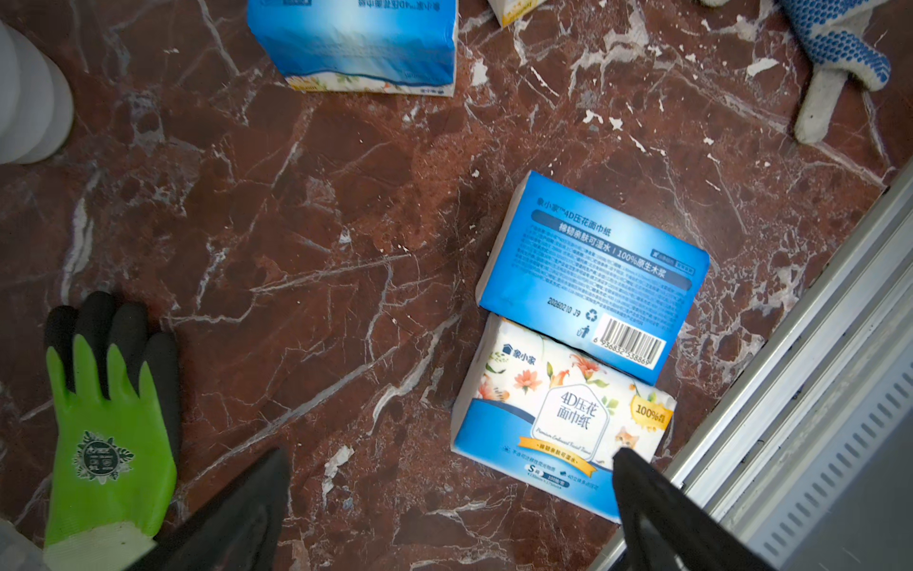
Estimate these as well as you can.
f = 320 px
Is it true or false that the barcode pack located at <591, 280> lies on the side of the green glove located at <112, 367> opposite the right?
A) true
B) false
B) false
If the wrist camera rolled 180 degrees about its lens axis, on which side of the barcode pack located at <591, 280> would the green glove located at <112, 367> appear, left or right?
A) left
B) right
B) right
